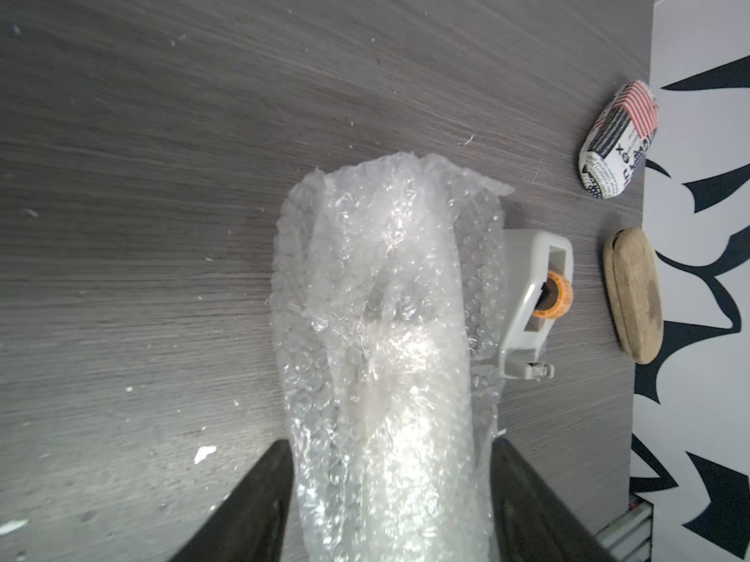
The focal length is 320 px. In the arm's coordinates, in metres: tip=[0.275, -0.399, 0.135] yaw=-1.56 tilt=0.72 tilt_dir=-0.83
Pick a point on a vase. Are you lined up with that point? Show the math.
Vase: pixel (394, 398)
Going straight down, the gripper lands at: (276, 370)
Offset right in the image: about 0.033 m
Offset up in the image: about 0.000 m
Image right, in the arm's axes = (cos(yaw), sin(yaw)) = (cos(-1.56), sin(-1.56)) = (0.011, -1.000)
Image up, in the arm's axes = (-sin(yaw), cos(yaw)) = (1.000, 0.011)
Move = offset right * image right + offset up * image up = 0.033 * (0.011, -1.000) + 0.000 * (1.000, 0.011) = (0.000, -0.033) m
New position = tip + move = (0.275, -0.399) + (0.000, -0.033) = (0.275, -0.432) m
Distance to move = sqrt(0.000^2 + (-0.033)^2) = 0.033 m
Lined up (within 0.02 m)? 0.033 >= 0.02, so no
